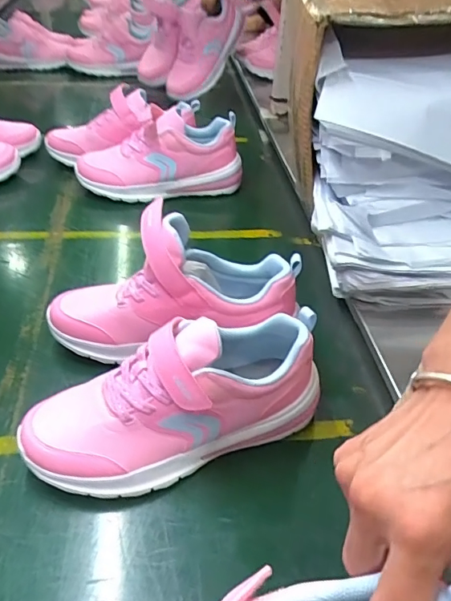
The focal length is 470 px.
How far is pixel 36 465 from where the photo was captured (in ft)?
1.26

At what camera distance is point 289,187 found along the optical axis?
803mm

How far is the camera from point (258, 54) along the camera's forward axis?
1.07m

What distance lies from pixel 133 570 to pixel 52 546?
2.71 inches

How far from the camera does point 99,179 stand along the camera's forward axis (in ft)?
2.38

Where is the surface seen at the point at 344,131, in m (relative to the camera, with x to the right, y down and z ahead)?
(0.131, -0.186, 0.517)

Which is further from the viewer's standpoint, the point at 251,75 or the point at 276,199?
the point at 251,75

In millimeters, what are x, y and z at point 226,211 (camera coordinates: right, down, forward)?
(2, -151, 793)

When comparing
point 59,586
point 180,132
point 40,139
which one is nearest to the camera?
point 59,586

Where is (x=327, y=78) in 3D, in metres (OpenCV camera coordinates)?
(0.110, -0.240, 0.507)

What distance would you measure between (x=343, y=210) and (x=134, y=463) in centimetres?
36.6

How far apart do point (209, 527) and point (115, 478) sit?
3.49 inches

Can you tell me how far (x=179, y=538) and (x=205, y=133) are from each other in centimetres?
59.5

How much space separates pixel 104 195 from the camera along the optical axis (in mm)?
740

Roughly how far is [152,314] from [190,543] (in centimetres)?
20.9

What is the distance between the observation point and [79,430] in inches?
15.18

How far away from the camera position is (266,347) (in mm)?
460

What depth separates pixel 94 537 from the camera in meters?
0.39

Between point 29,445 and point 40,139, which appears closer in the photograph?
point 29,445

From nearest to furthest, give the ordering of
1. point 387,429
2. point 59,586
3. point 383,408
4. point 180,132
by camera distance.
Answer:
point 387,429 < point 59,586 < point 383,408 < point 180,132

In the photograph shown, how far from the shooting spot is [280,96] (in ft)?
3.01

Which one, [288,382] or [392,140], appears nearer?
[288,382]

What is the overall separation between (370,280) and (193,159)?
34.5 cm
